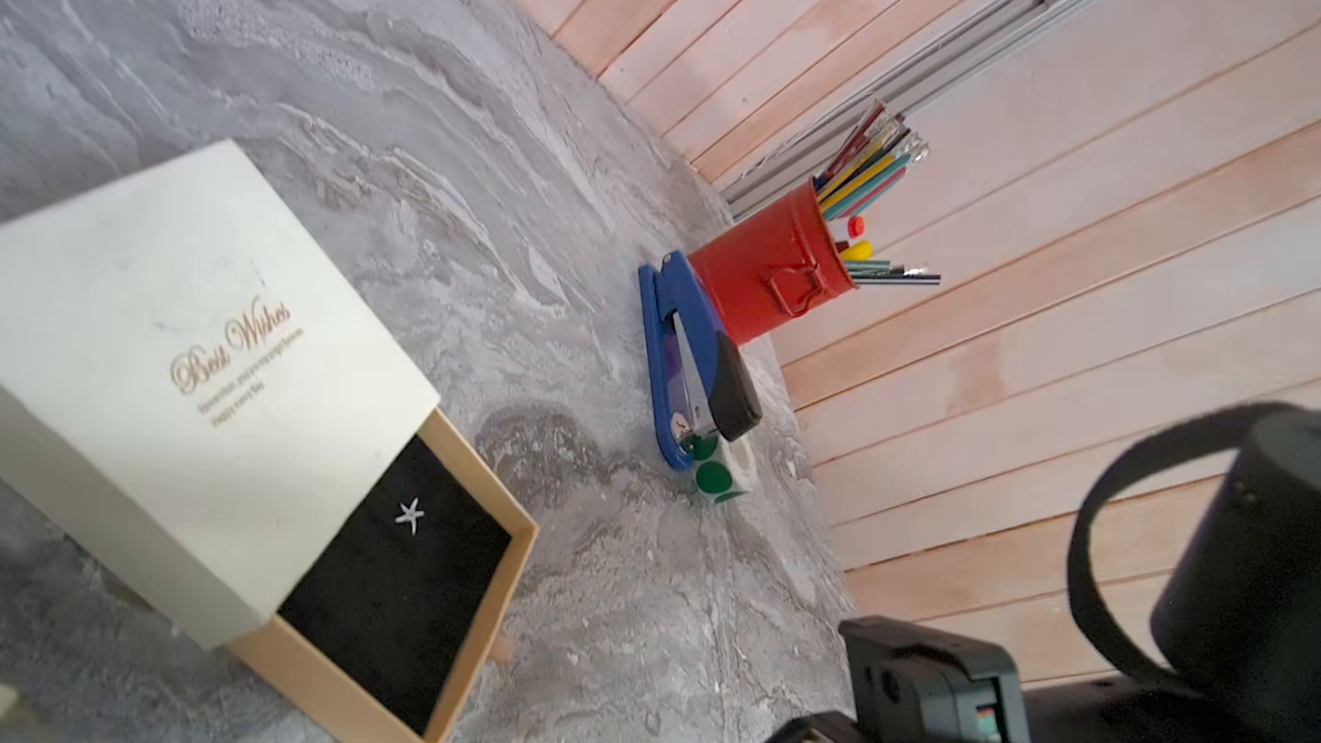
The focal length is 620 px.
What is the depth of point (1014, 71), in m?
0.63
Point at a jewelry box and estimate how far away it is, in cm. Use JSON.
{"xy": [136, 381], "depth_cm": 13.6}
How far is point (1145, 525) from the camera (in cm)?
56.3
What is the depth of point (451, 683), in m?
0.18
